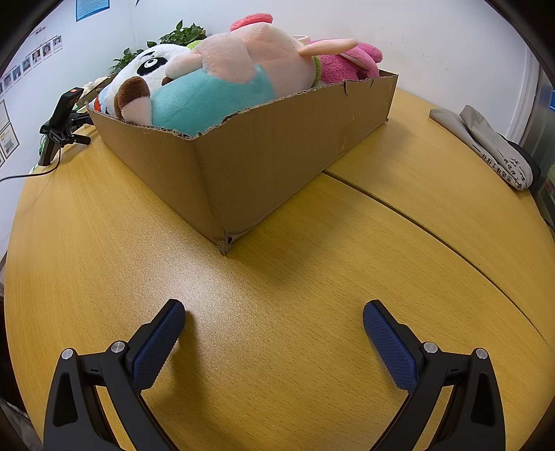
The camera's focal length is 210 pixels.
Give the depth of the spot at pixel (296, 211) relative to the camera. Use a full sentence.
The distance between the lens and the spot at pixel (296, 211) is 15.9 centimeters.

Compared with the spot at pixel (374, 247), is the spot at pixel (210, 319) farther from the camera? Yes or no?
no

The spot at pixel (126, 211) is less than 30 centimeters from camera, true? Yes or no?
yes

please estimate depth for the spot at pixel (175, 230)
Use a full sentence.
From the viewpoint of this photo, the spot at pixel (175, 230) is 14.8 centimeters away.

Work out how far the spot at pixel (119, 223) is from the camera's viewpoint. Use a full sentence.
The camera is separated from the spot at pixel (119, 223) by 15.3 centimeters.

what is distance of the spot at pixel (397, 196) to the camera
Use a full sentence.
From the viewpoint of this photo, the spot at pixel (397, 196) is 17.3 centimeters away.

